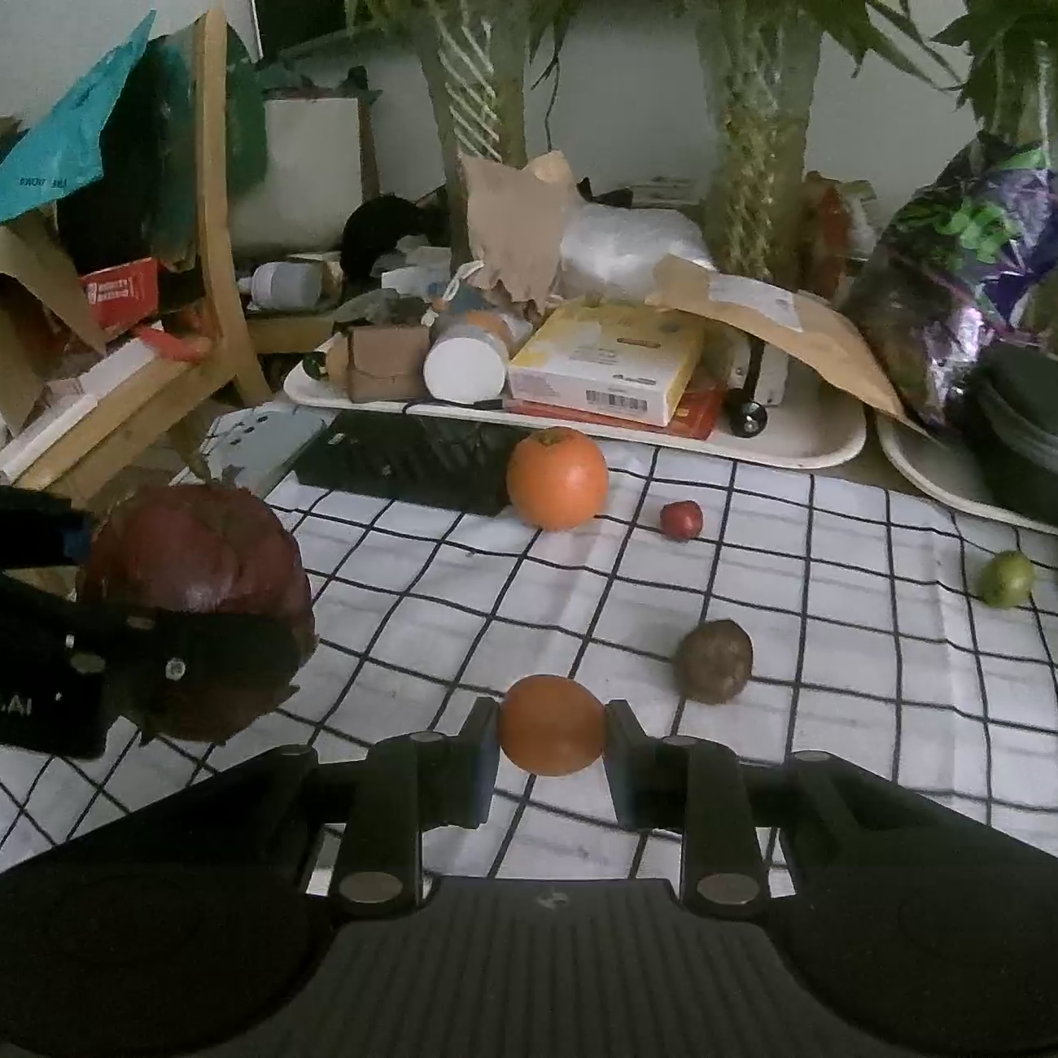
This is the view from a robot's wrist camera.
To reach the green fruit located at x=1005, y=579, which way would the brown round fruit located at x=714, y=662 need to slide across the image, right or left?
right
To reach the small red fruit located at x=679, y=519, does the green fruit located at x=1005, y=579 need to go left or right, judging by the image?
left
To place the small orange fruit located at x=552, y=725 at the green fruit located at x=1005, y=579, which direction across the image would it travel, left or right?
right
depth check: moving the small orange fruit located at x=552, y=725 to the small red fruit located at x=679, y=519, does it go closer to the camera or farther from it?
farther
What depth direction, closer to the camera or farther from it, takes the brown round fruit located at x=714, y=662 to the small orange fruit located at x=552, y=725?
closer
